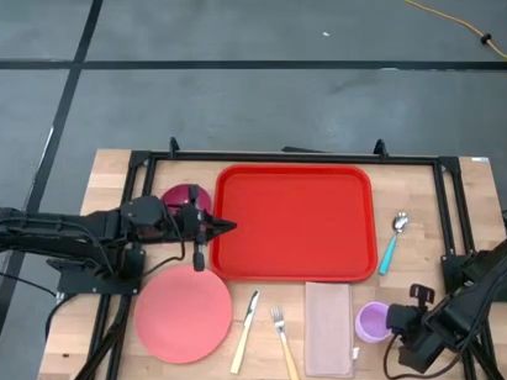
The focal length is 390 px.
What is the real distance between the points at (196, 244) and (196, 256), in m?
0.035
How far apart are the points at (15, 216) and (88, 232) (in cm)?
12.8
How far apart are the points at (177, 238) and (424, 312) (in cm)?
53.8
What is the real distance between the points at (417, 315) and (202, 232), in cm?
48.6
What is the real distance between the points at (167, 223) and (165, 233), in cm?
2.0
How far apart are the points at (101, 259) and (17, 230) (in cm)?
19.6
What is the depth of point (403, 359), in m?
0.831
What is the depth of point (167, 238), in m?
0.805
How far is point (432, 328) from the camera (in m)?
0.739
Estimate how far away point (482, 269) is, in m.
0.890
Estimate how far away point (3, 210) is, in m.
0.726
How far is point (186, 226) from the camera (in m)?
0.753
